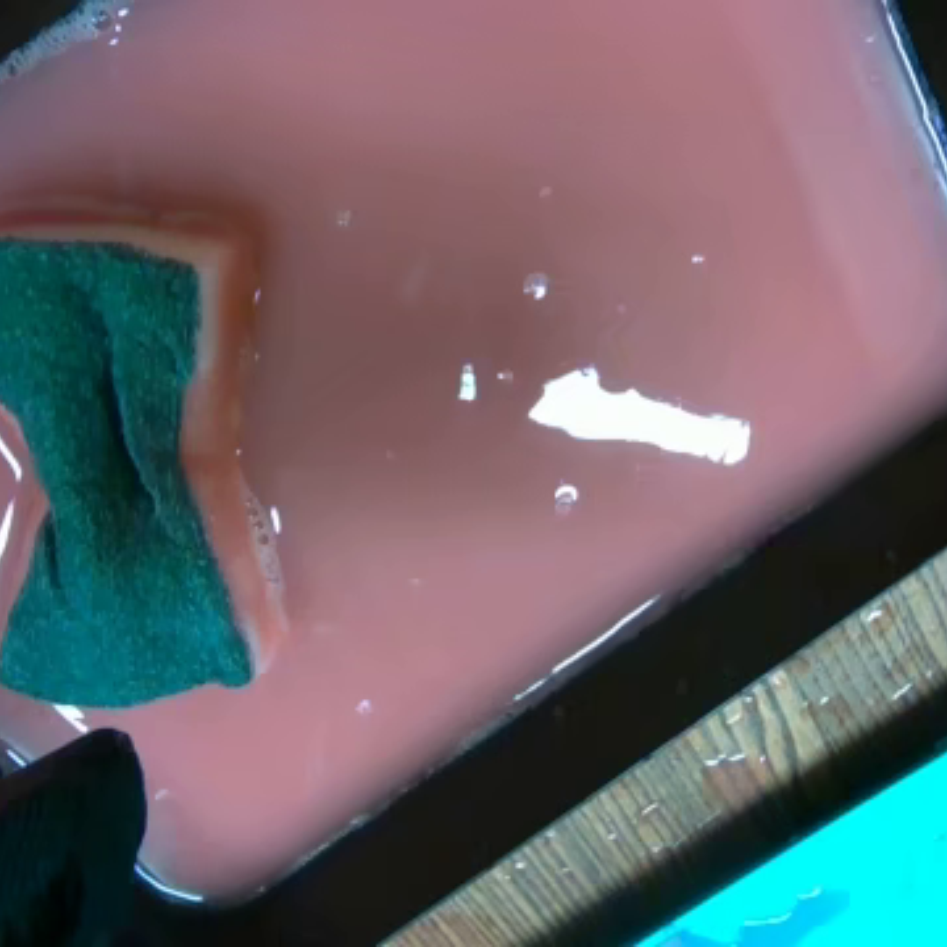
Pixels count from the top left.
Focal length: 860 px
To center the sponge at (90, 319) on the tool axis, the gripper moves 8.1 cm to the left and 3.1 cm up.
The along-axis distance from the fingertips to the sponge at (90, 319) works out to 7.5 cm.
